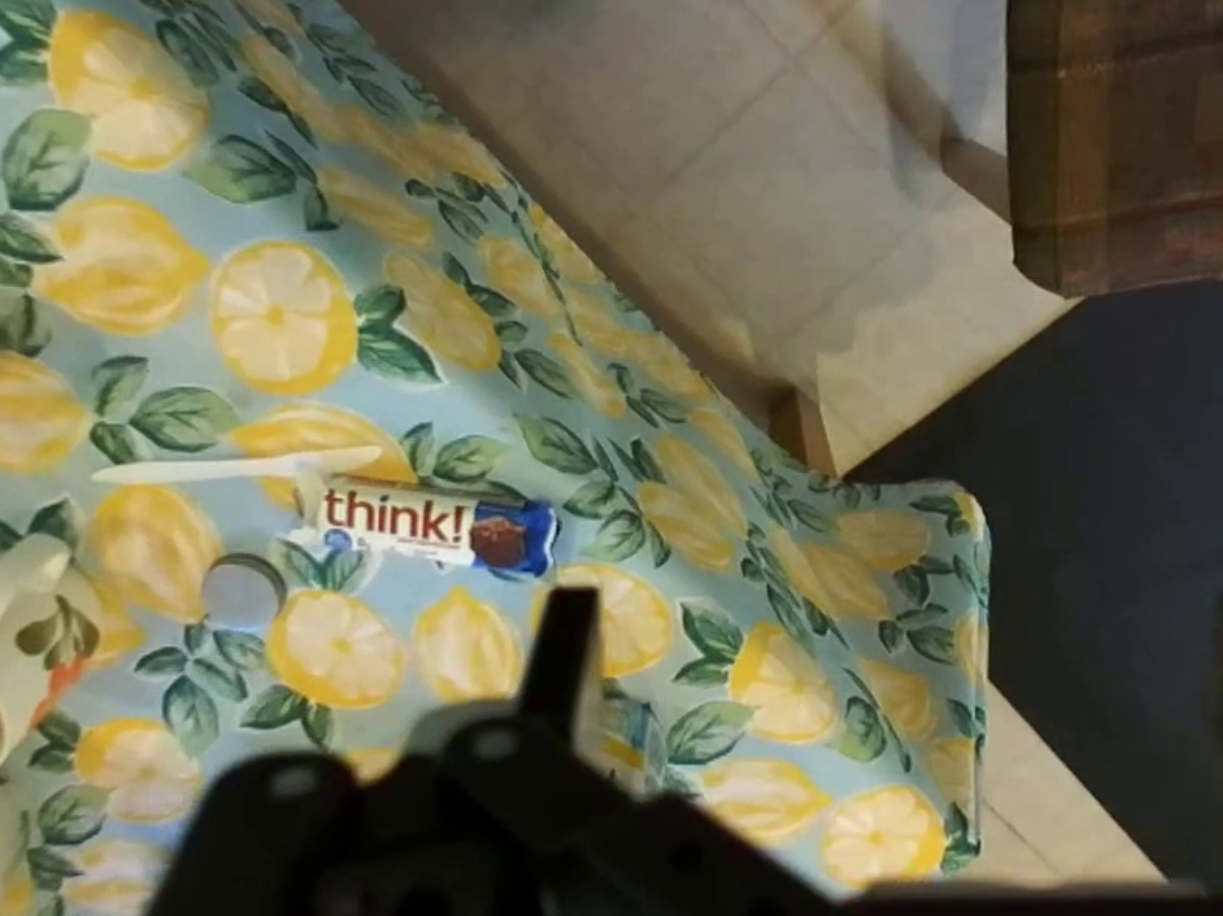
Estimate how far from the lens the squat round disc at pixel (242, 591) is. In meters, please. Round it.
0.63
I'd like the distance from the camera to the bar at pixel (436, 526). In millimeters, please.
592
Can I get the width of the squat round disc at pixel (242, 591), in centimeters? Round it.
4
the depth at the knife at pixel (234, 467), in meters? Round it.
0.60
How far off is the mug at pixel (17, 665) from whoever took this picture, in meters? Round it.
0.55
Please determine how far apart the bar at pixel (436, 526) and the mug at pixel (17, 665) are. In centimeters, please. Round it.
21
